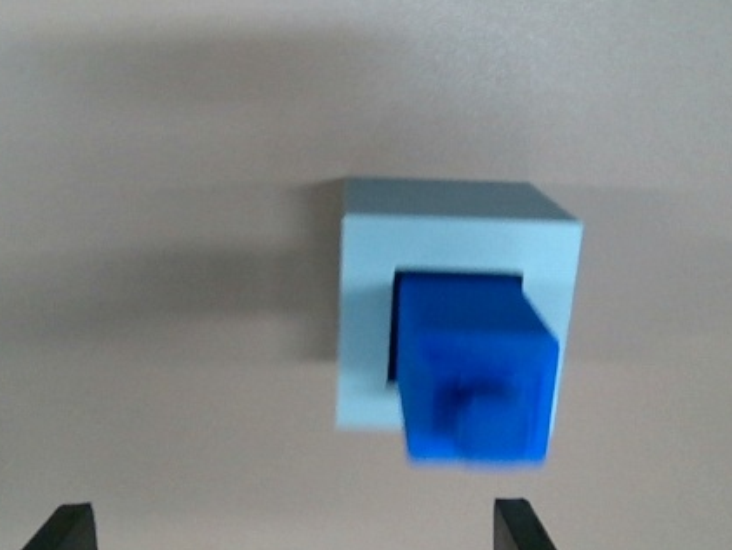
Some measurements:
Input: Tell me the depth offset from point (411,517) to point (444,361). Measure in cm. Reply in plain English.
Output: Around -17.6 centimetres, I think.
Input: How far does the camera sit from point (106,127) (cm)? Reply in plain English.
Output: Point (106,127) sits about 31.1 centimetres away.
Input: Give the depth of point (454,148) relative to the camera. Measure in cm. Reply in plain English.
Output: Maybe 31.8 centimetres.
